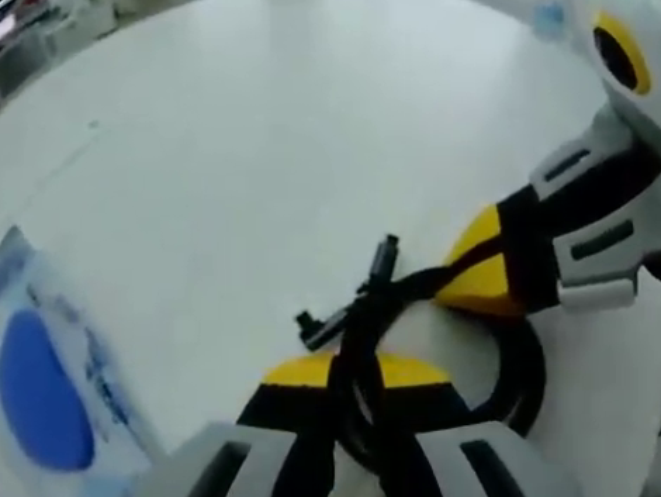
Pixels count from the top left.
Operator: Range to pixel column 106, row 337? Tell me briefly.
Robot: Pixel column 106, row 337 is at a depth of 12.5 centimetres.
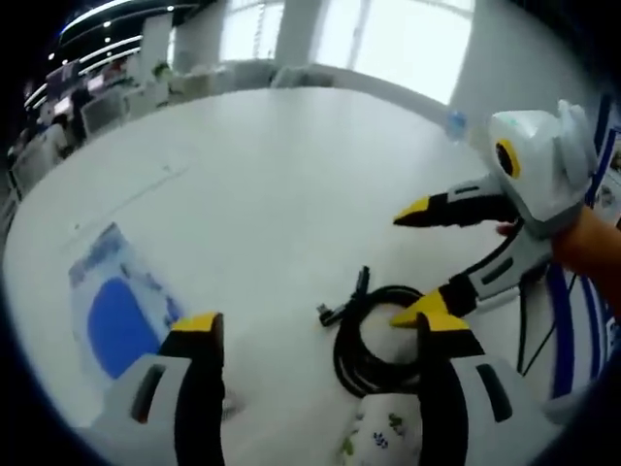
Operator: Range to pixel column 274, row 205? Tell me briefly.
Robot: Pixel column 274, row 205 is at a depth of 24.7 centimetres.
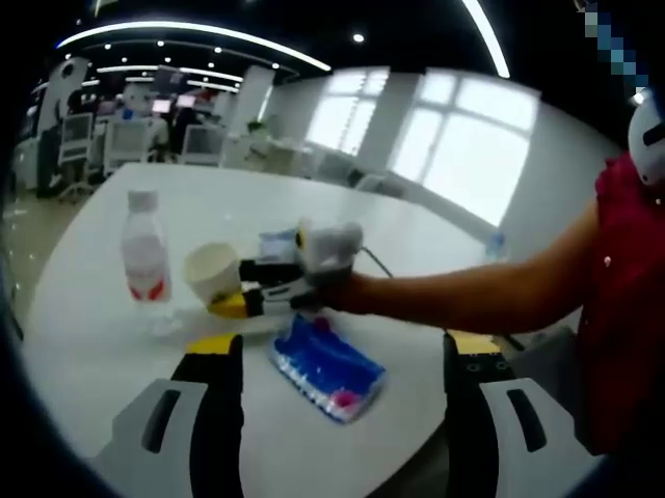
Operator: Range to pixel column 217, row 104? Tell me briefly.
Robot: Pixel column 217, row 104 is at a depth of 423.4 centimetres.
